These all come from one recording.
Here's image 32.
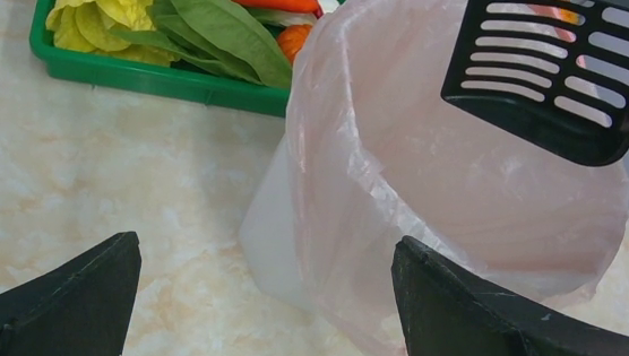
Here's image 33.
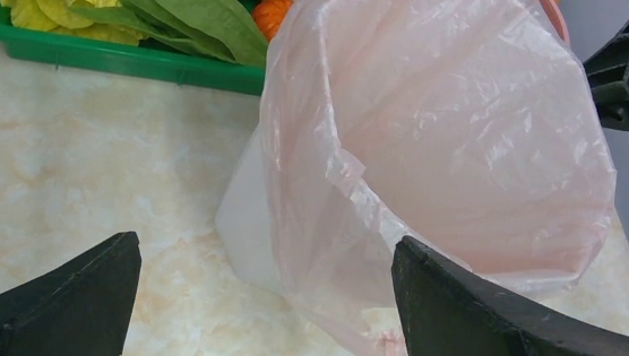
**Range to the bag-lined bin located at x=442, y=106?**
39.3 cm.

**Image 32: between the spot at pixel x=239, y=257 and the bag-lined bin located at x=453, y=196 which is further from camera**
The spot at pixel x=239, y=257.

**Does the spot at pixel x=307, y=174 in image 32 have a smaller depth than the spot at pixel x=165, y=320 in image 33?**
Yes.

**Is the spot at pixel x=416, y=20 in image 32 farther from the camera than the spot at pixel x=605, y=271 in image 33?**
No.

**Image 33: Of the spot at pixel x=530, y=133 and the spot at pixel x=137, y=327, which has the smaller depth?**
The spot at pixel x=530, y=133.

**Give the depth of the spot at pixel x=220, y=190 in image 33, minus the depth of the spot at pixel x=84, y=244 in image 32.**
7.0 cm.

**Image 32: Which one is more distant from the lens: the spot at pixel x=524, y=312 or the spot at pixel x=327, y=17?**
The spot at pixel x=327, y=17.

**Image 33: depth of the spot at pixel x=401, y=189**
41.8 cm.

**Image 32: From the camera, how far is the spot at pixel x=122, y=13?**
46.2 cm.

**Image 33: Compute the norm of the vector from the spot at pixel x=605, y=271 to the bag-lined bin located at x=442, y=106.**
52.7 cm.

